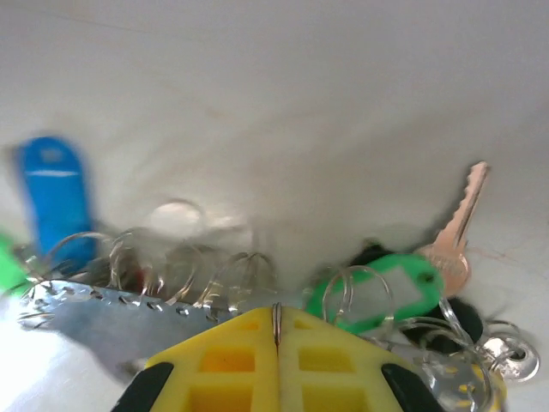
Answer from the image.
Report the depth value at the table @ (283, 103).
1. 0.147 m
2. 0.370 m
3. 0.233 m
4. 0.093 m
4
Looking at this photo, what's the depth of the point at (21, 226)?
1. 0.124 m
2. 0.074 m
1
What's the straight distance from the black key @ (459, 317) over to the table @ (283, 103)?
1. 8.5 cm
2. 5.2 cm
1
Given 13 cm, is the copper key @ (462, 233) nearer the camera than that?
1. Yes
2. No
1
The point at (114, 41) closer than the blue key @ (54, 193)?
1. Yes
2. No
1
